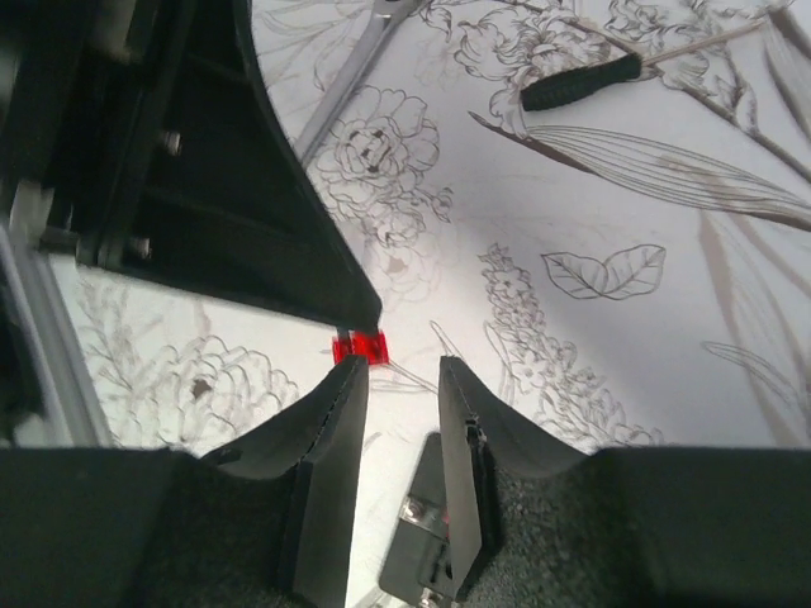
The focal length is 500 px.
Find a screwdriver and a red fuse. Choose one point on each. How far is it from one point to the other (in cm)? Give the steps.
Screwdriver: at (589, 81), depth ≈ 31.2 cm
Red fuse: at (356, 345), depth ≈ 17.2 cm
Difference in the image plane ≈ 20.4 cm
Depth difference = 31.2 - 17.2 = 14.0 cm
Distance = sqrt(difference in the image plane^2 + depth difference^2) = sqrt(20.4^2 + 14.0^2) = 24.7 cm
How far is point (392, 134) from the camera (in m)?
0.353
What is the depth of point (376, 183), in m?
0.344
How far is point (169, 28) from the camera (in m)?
0.126
